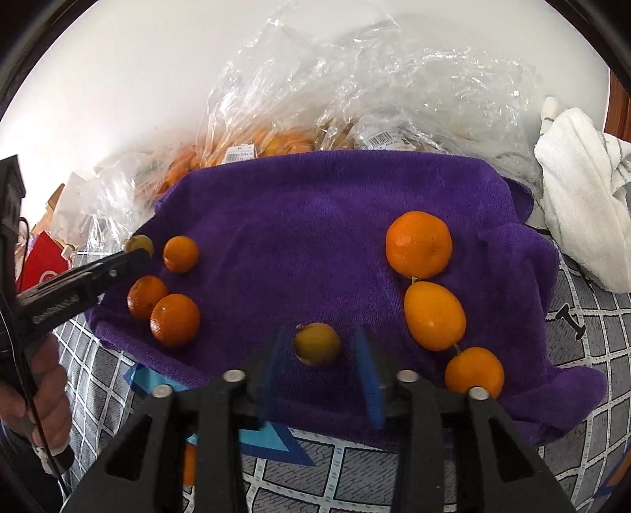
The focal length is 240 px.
<question>Seen from the camera, which is farther off, the spot at column 321, row 303 or the spot at column 340, row 395? Return JSON.</question>
<answer>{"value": "spot at column 321, row 303"}</answer>
<question>For this image, determine the depth of the spot at column 283, row 298. Answer in centimetres. Return JSON.</question>
<answer>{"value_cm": 16.3}</answer>
<question>Which of the spot at column 314, row 375 and the spot at column 233, row 395 is the camera farther from? Return JSON.</question>
<answer>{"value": "spot at column 314, row 375"}</answer>
<question>i need the depth for the spot at column 133, row 135
Answer in centimetres. Return JSON.</question>
<answer>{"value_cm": 34.9}</answer>
<question>From this vantage point, how far off is the spot at column 480, row 298? Answer in centimetres. Return JSON.</question>
<answer>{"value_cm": 13.1}</answer>
<question>How far off is the spot at column 340, row 395 from the spot at column 480, row 298? Answer in centimetres. Return JSON.</question>
<answer>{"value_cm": 10.5}</answer>
<question>Checking: how far is the spot at column 283, row 298 from the spot at column 133, row 135? Answer in centimetres. Return JSON.</question>
<answer>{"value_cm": 52.0}</answer>
<question>Work out how far the spot at column 314, row 375 is from the spot at column 233, row 395. Answer in centimetres. Return JSON.</question>
<answer>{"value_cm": 6.7}</answer>
